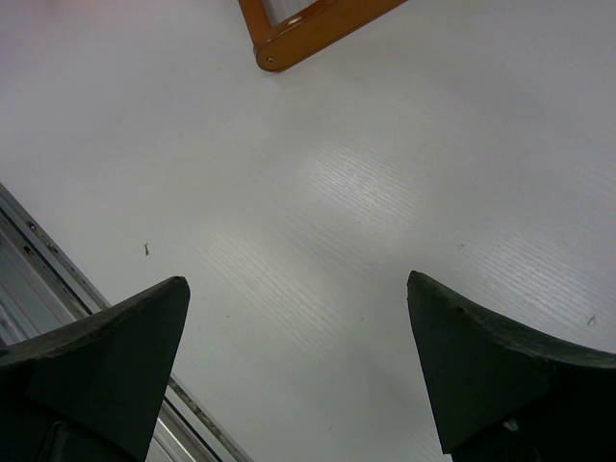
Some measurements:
What's the depth to the spot at pixel (496, 60), in meters? Round it.
Answer: 0.28
How far is the spot at pixel (408, 263) from me, looking through this camera, in meters? Round it.
Answer: 0.28
Can you tell how much farther the camera is from the spot at pixel (67, 109) than from the spot at pixel (196, 216), in meters? Round it.
Answer: 0.09
Which one is closer to the lens, the spot at pixel (303, 390) or the spot at pixel (179, 266), in this image?
Answer: spot at pixel (303, 390)
